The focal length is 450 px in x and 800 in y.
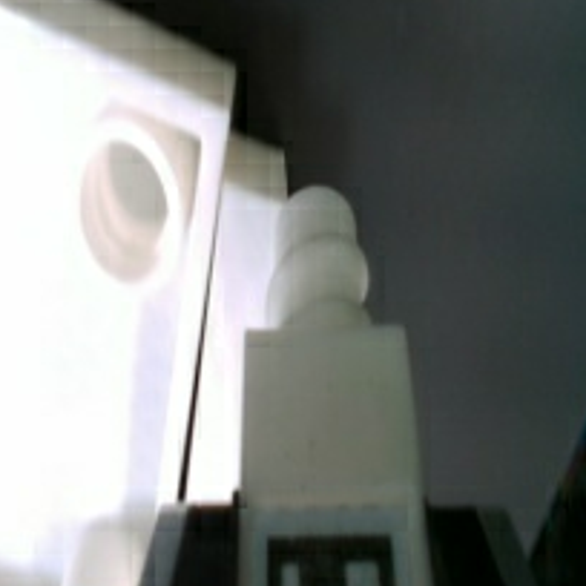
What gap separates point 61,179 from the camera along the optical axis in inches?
6.21

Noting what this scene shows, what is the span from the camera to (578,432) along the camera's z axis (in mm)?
202

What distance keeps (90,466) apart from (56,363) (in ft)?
0.099

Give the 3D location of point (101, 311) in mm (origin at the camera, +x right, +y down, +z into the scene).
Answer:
(-72, 4, 173)

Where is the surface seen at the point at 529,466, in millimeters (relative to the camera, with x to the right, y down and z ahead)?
(108, 45, 206)

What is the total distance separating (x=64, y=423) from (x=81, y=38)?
9.8 centimetres

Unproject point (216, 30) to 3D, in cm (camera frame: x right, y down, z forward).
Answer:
(-2.5, -4.8, 14.9)

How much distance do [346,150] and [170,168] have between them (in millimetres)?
63

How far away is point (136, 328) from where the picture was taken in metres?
0.175

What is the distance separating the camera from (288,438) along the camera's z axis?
74 mm

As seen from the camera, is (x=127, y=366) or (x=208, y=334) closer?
(x=208, y=334)

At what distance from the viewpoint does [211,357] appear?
14.9cm

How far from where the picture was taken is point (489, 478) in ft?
0.679

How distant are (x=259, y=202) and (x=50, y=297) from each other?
8.8cm

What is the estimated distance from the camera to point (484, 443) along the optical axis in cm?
20.1

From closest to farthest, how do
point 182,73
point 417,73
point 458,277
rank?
point 182,73, point 417,73, point 458,277

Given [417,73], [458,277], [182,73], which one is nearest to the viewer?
[182,73]

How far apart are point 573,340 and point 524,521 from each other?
5.7 centimetres

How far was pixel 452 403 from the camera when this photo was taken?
0.194 metres

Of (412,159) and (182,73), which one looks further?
(412,159)

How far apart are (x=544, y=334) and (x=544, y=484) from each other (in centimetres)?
4.7

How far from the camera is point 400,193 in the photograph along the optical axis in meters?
0.168

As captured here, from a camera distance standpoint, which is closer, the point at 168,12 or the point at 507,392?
the point at 168,12
